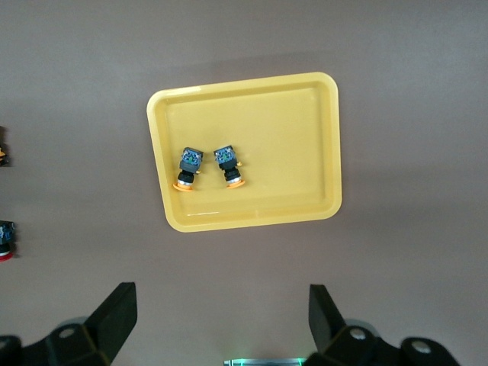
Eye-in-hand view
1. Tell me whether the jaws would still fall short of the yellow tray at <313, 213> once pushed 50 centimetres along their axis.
no
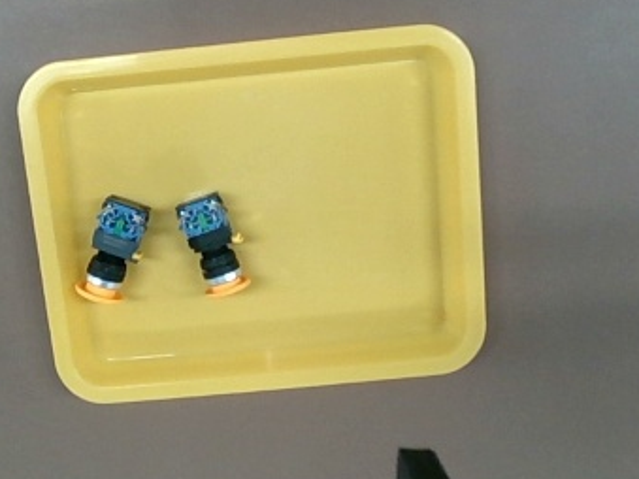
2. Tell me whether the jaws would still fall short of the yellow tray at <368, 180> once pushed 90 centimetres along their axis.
no
